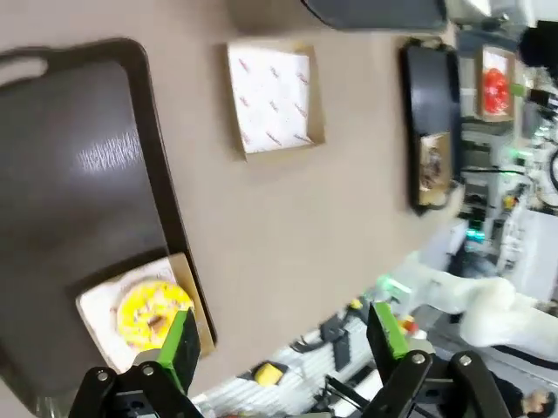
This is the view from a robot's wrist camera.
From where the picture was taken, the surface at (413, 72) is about 565 millimeters away.
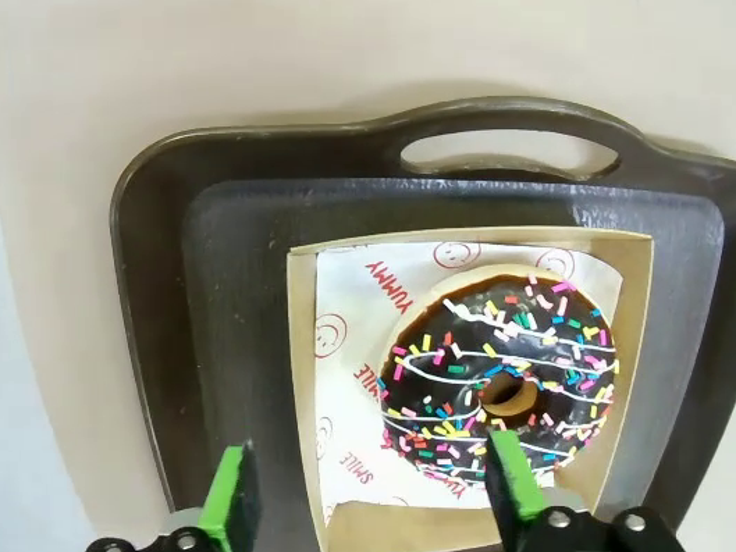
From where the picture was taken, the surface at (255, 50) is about 170 millimeters away.
